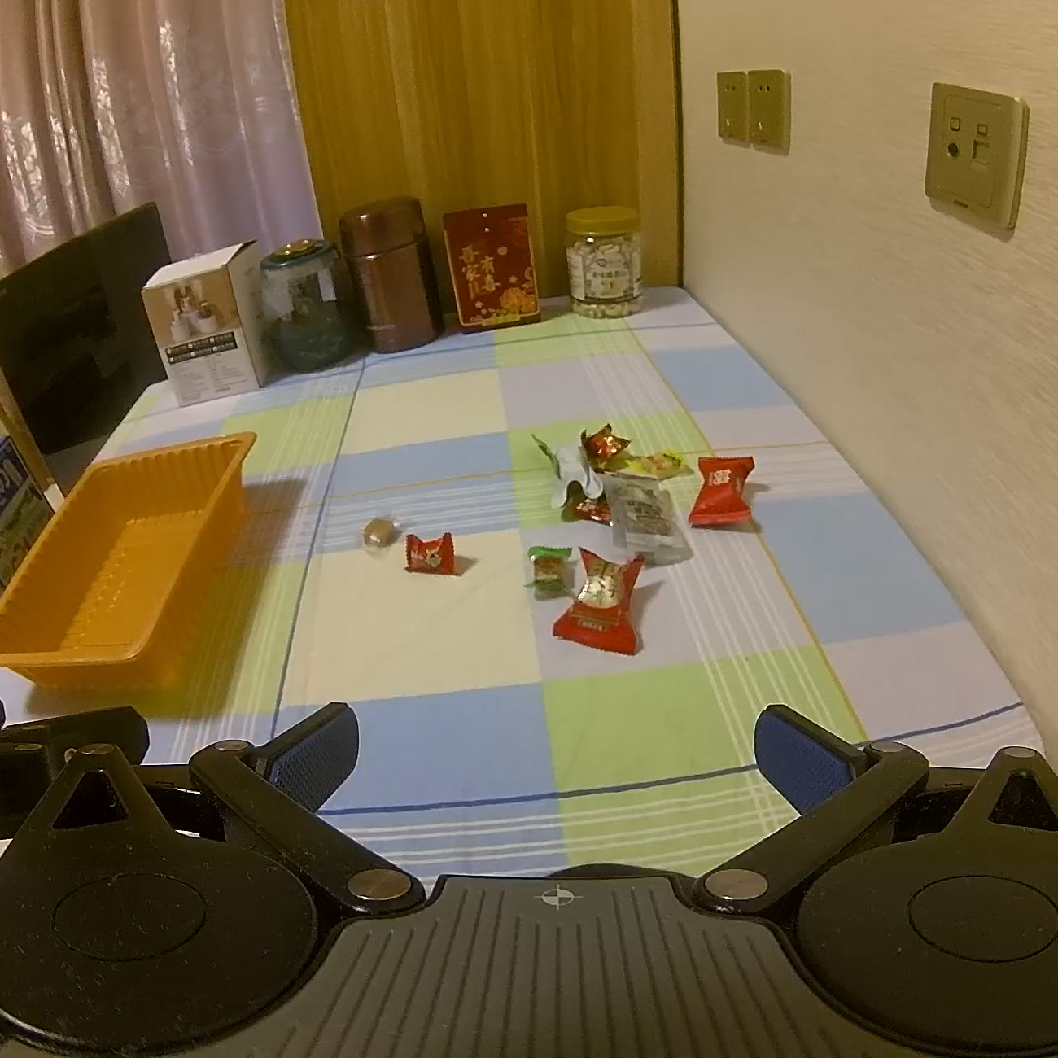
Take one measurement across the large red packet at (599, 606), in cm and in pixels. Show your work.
Real size ≈ 5.4 cm
Endpoints: (594, 647), (605, 560)
Size in pixels = √((605 − 594)² + (647 − 560)²) = 88 px
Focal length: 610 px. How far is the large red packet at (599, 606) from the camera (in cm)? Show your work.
Distance = focal length × real size / size in pixels = 610 × 5.4 / 88 = 37.4 cm
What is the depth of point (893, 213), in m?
0.345
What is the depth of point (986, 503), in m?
0.327
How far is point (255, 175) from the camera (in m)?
1.272
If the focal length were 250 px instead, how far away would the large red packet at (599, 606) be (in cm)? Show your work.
Distance = focal length × real size / size in pixels = 250 × 5.4 / 88 = 15.3 cm
